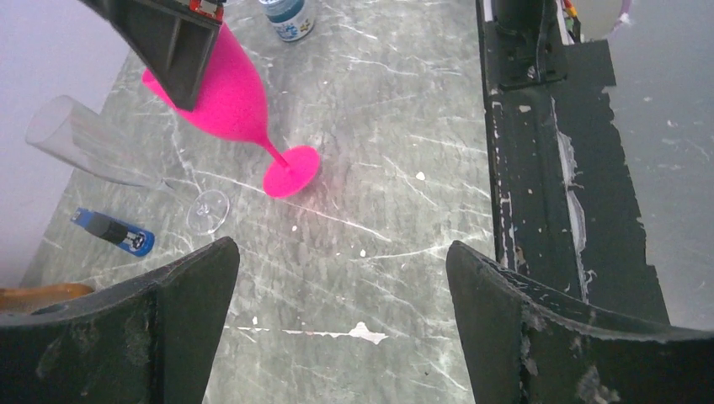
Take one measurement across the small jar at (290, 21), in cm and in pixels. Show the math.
Physical size ≈ 7.2 cm
Edges: (269, 21), (315, 21)
Size in pixels = 315 - 269 = 46 px
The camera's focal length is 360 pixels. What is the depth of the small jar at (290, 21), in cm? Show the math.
Distance from the camera = focal length * physical size / size in pixels = 360 * 7.2 / 46 = 56.3 cm
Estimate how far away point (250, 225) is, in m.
0.46
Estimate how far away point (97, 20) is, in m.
0.71
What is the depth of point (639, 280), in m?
0.29
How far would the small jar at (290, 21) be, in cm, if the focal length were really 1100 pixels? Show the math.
Distance from the camera = focal length * physical size / size in pixels = 1100 * 7.2 / 46 = 172.2 cm
